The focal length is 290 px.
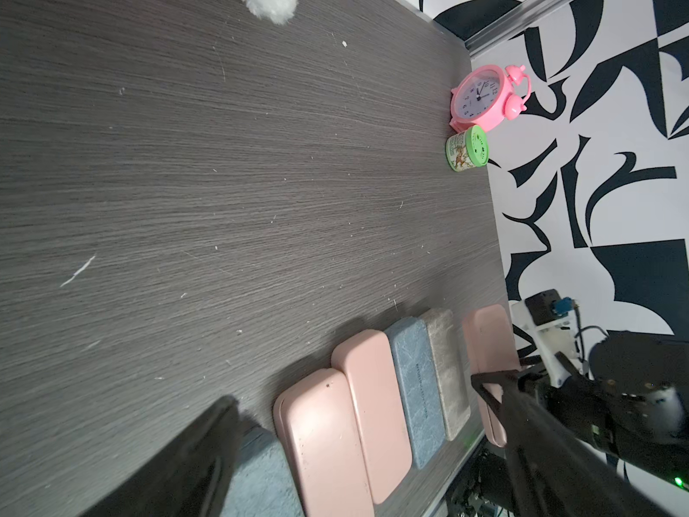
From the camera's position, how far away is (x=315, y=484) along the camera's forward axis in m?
0.26

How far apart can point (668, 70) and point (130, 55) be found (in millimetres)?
768

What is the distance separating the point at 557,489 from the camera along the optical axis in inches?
2.71

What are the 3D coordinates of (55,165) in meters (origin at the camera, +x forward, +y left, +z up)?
(0.198, 0.183, 0.056)

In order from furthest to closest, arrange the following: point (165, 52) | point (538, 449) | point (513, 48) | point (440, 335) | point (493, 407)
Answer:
point (513, 48) > point (440, 335) > point (493, 407) > point (165, 52) > point (538, 449)

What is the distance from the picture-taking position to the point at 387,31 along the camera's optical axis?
435mm

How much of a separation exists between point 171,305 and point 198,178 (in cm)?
9.8

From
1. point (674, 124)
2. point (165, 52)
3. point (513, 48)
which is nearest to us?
point (165, 52)

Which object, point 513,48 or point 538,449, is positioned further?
point 513,48

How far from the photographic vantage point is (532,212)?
2.085 feet

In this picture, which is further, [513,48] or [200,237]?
[513,48]

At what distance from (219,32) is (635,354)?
0.43 metres

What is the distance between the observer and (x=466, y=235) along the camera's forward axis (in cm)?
54.1

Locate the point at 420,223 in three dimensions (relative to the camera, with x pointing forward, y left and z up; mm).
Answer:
(450, -123, 53)

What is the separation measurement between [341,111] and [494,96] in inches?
11.87

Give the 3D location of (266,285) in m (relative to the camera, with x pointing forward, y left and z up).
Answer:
(0.282, 0.072, -0.024)

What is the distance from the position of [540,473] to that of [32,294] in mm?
266

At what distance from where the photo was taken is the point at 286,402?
26.3cm

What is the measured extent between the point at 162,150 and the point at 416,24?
482 millimetres

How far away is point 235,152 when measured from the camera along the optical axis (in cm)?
27.2

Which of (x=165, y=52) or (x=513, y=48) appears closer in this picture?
(x=165, y=52)

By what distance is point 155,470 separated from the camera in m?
0.07

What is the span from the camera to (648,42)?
1.493 feet
